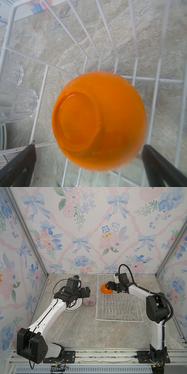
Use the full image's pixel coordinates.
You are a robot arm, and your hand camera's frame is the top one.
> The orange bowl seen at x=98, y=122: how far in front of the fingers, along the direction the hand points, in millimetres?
10 mm
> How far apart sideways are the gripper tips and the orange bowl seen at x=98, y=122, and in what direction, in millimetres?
right by 9 mm
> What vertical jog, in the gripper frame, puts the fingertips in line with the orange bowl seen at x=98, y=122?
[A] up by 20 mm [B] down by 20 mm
[A]
